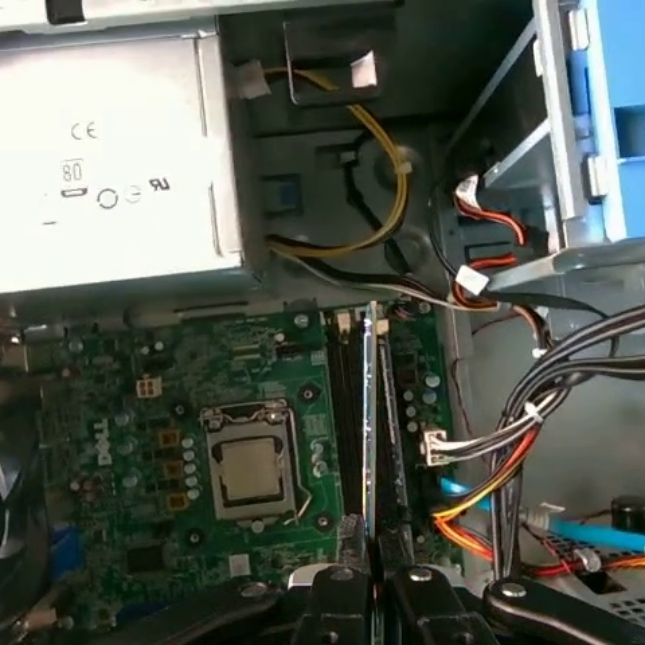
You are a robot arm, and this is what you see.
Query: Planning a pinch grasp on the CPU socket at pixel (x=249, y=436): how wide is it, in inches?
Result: 1.9 inches
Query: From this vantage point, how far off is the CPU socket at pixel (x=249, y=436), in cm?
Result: 30.7 centimetres
